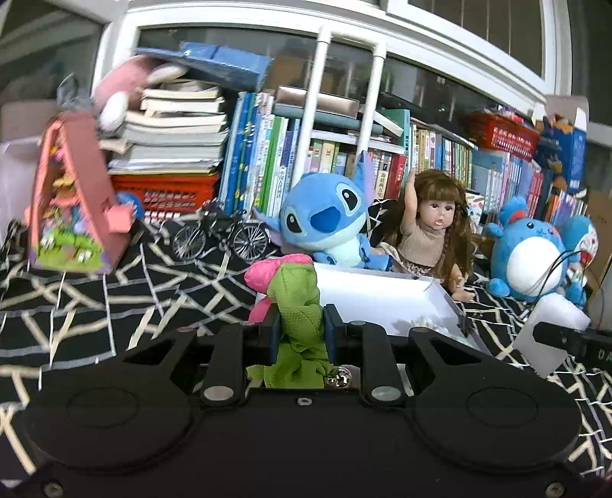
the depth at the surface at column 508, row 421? approximately 4.0 centimetres
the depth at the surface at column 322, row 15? approximately 55.3 centimetres
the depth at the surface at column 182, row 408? approximately 5.1 centimetres
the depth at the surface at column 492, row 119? approximately 57.4 centimetres
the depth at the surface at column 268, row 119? approximately 47.2 centimetres
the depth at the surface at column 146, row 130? approximately 40.9 centimetres
